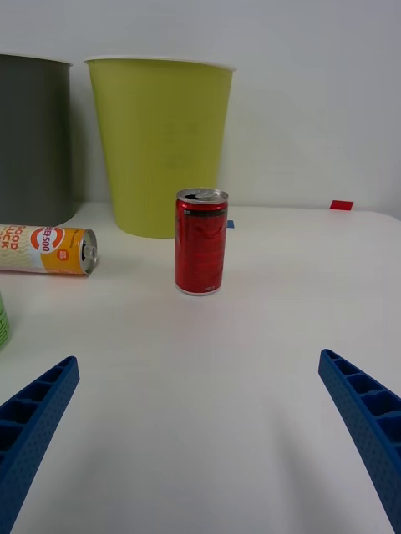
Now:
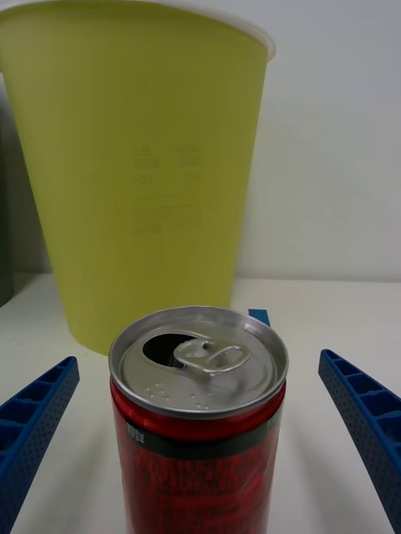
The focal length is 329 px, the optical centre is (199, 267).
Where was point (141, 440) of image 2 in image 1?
[187, 214]
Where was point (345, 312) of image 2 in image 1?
[279, 222]
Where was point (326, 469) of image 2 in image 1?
[251, 269]
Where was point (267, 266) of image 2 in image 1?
[236, 198]
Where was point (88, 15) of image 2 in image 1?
[148, 65]
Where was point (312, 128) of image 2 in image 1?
[263, 107]
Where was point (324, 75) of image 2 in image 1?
[271, 73]
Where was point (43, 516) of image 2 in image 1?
[136, 278]
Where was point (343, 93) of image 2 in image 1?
[283, 85]
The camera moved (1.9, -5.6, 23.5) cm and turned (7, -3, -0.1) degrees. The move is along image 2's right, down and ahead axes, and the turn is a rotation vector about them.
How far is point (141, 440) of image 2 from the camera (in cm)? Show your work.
In image 1: (187, 214)
Lens distortion: small
Without the rotation = (187, 214) rotated by (-7, 3, 0.1) degrees = (204, 255)
Shift in y = 255 - 440 = -185 px
Pixels from centre = 255 - 267 = -12 px
Depth = (focal length * move down - pixels from centre * move ahead) / shift = (329 * (-5.6) - (-12) * 23.5) / (-185) = (-1842.4 - (-282)) / (-185) = -1560.4 / (-185) = 8.4 cm
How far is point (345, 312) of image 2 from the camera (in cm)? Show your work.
In image 1: (279, 222)
Lens distortion: small
Without the rotation = (279, 222) rotated by (-7, 3, 0.1) degrees = (297, 262)
Shift in y = 262 - 312 = -50 px
Pixels from centre = 262 - 267 = -5 px
Depth = (focal length * move down - pixels from centre * move ahead) / shift = (329 * (-5.6) - (-5) * 23.5) / (-50) = (-1842.4 - (-117.5)) / (-50) = -1724.9 / (-50) = 34.5 cm
